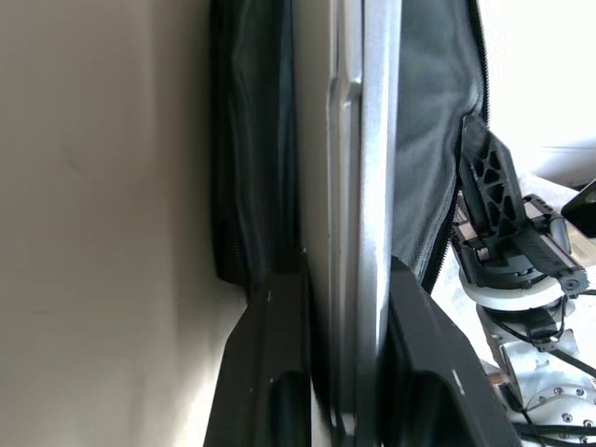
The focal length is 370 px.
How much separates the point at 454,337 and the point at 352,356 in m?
0.018

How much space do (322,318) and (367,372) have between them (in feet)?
0.040

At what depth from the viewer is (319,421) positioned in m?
0.071

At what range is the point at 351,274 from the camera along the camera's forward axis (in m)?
0.060

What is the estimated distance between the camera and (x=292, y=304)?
6.8cm

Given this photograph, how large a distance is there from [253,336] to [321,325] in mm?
13

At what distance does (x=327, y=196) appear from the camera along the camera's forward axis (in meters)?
0.061

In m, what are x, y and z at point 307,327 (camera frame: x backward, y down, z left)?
(-0.064, 0.018, -0.002)

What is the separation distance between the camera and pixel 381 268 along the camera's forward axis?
0.060 meters

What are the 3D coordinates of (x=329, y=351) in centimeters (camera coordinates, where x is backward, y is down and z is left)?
(-6.6, 2.2, -0.6)

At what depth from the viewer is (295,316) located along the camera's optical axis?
0.066 meters

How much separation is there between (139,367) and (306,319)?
0.193 feet

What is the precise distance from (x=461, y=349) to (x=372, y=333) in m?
0.015

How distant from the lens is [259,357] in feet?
0.198

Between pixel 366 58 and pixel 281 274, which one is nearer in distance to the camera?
pixel 366 58

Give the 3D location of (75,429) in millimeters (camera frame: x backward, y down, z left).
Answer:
(-84, 47, 51)

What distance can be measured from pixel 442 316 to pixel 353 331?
0.018 meters

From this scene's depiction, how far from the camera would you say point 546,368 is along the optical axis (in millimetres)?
255

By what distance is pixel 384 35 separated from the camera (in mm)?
55
